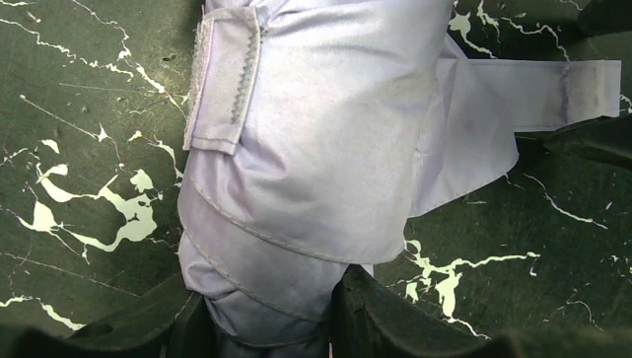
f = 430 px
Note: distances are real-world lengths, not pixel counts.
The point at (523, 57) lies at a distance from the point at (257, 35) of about 140mm.
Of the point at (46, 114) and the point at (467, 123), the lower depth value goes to the point at (46, 114).
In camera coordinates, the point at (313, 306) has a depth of 103mm.
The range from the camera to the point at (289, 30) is 91mm.
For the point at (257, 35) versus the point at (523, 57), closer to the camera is the point at (257, 35).
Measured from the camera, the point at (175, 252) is 147mm away.
